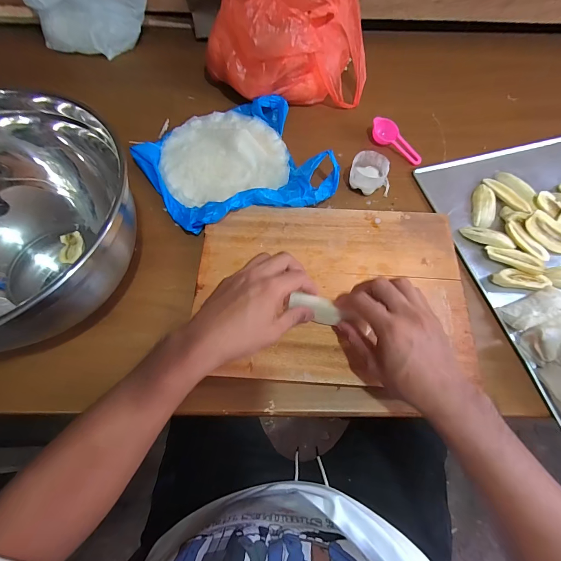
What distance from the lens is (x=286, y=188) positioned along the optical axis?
47.4 cm

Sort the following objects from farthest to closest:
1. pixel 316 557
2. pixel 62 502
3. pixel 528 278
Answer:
pixel 528 278 → pixel 316 557 → pixel 62 502

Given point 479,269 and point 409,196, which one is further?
point 409,196

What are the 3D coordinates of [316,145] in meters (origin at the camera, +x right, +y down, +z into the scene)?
(0.064, -0.243, 0.565)

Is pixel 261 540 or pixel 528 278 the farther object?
pixel 528 278

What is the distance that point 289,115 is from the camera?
58.1 cm

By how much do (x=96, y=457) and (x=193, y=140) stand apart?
479mm

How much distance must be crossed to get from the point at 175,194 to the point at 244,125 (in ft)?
0.616

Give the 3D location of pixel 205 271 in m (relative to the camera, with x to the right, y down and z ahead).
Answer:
(-0.102, -0.013, 0.425)

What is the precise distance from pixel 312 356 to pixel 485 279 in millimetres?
282

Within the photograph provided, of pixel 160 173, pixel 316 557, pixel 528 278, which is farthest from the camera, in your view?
pixel 160 173

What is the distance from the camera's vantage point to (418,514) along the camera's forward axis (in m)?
0.456

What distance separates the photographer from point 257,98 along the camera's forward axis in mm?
558

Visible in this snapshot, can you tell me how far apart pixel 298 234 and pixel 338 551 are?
0.372m

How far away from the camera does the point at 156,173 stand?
505mm

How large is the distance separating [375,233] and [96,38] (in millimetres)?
667

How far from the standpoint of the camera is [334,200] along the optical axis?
0.512 meters

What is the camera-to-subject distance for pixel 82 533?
0.905ft

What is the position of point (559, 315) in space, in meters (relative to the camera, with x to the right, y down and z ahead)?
(0.366, 0.046, 0.417)

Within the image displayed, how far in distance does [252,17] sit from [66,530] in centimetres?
65.2

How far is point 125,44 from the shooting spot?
2.141ft

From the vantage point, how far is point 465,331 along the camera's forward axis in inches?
15.60

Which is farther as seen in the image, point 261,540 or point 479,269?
point 479,269
